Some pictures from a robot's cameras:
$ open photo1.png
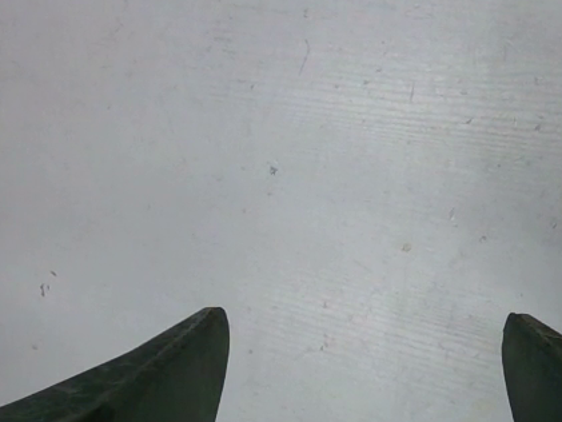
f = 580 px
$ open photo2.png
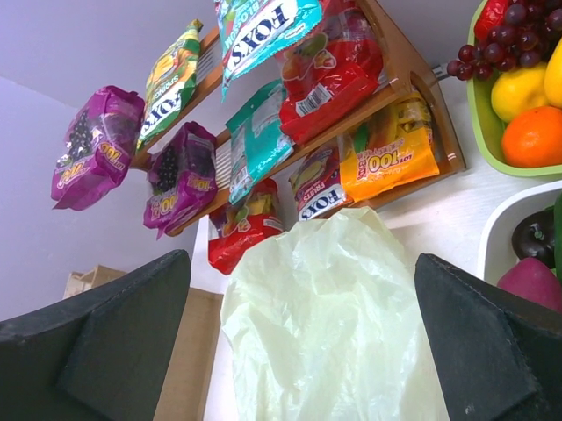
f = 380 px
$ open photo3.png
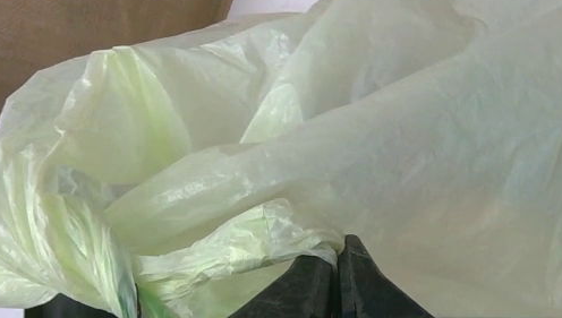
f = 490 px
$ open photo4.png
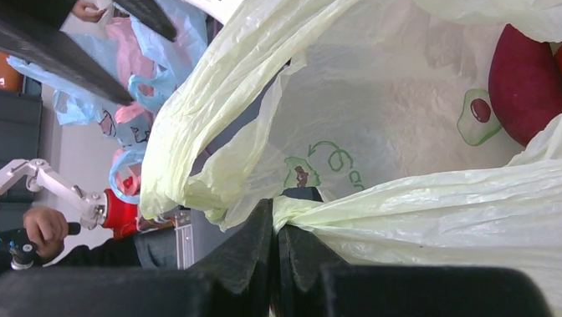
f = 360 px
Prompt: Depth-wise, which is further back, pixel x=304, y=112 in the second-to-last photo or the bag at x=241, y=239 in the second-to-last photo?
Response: Pixel x=304, y=112 in the second-to-last photo.

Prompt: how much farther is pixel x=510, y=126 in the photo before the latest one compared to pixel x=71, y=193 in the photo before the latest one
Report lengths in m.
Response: 0.031 m.

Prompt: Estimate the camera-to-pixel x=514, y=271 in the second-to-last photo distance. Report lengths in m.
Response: 0.193 m.

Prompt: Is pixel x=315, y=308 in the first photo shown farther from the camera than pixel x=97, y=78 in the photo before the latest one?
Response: Yes.

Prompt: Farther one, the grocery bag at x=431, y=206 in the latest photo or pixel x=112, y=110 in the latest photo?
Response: Pixel x=112, y=110 in the latest photo.

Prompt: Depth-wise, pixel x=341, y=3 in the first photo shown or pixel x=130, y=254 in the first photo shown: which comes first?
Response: Pixel x=341, y=3 in the first photo shown.

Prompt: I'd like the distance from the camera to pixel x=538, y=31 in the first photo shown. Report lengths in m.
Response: 0.290 m.

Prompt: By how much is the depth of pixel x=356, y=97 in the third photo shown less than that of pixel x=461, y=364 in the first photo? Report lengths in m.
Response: 0.120 m.

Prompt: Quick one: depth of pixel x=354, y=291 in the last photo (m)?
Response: 0.031 m.

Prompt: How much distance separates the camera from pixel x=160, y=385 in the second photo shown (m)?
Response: 0.122 m.

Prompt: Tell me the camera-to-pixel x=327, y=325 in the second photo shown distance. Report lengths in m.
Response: 0.503 m.

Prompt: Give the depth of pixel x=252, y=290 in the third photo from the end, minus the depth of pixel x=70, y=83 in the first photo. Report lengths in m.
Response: 0.114 m.

